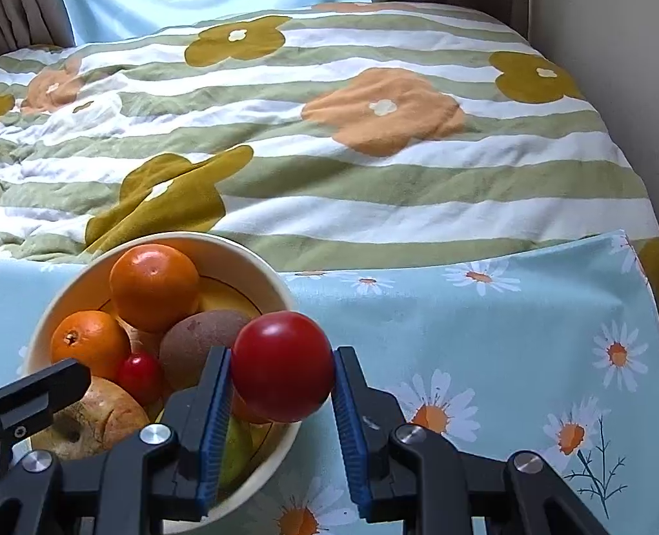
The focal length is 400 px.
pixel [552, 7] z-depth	0.846 meters
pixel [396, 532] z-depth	0.185 meters
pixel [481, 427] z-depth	0.215 meters
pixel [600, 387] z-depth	0.218 meters
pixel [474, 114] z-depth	0.648 meters
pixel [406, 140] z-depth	0.616 meters
